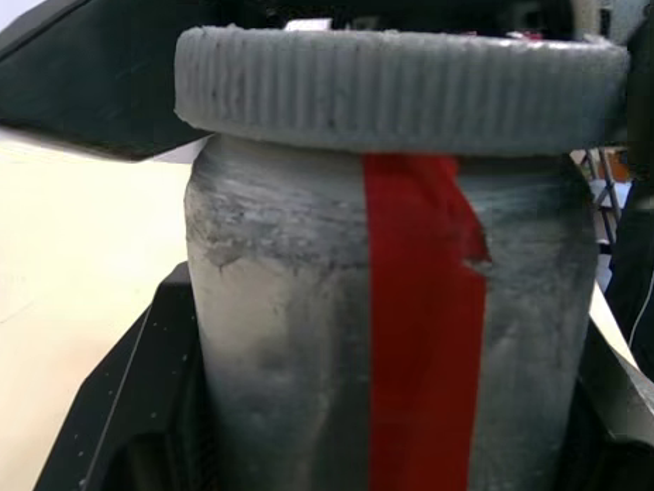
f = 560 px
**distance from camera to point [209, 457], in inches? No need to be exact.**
3 in

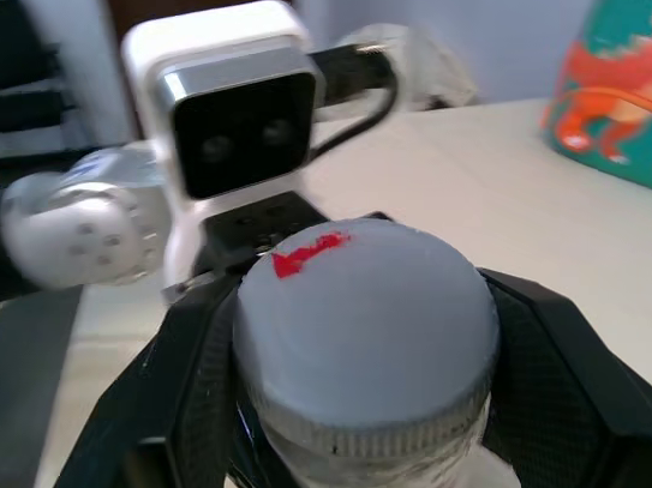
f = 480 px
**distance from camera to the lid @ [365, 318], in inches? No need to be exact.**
3 in

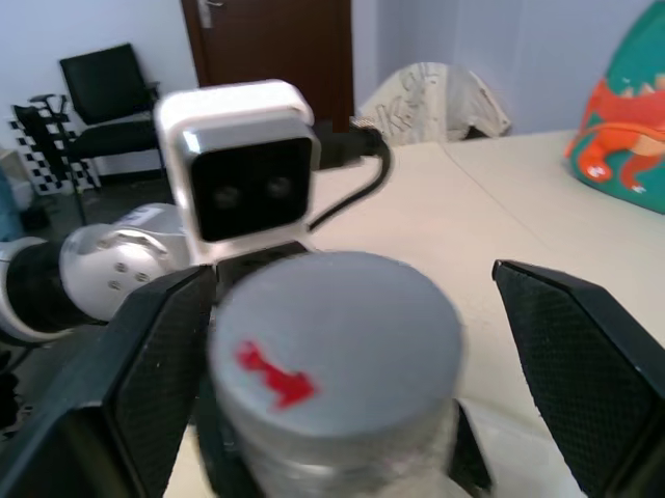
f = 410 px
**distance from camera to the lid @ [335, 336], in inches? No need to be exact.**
3 in

